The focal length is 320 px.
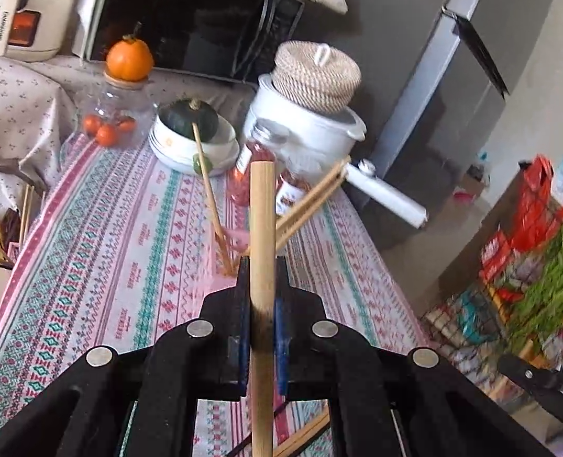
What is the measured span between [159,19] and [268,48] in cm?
27.7

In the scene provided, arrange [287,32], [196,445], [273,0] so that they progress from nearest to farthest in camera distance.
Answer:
[196,445]
[273,0]
[287,32]

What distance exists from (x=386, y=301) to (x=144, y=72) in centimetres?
56.1

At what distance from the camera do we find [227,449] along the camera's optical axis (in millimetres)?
250

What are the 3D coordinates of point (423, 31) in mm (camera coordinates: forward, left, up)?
(599, -344, 446)

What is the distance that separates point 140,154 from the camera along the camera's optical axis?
21.02 inches

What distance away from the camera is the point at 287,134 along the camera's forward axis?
1.638ft

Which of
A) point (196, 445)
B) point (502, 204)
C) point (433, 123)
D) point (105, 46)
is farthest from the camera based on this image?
point (502, 204)

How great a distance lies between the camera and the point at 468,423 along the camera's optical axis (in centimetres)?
5.0

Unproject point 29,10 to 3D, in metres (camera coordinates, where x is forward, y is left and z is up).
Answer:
(0.350, 0.467, 0.386)

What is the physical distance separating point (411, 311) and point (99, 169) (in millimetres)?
576

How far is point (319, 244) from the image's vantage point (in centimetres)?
57.2

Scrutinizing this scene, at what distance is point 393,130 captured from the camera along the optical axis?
2.347 ft

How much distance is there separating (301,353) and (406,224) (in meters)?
1.235

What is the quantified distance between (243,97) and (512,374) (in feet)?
2.566

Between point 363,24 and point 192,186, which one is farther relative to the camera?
point 363,24

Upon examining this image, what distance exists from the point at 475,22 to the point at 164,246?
79.3 centimetres

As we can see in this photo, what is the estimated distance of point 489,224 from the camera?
109.3 centimetres

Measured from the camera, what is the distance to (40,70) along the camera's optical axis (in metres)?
0.433

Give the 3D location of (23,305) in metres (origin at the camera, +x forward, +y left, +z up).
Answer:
(0.251, 0.265, -0.091)

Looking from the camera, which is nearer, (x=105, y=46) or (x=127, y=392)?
(x=127, y=392)

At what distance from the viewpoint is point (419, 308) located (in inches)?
44.05

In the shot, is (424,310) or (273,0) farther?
(424,310)
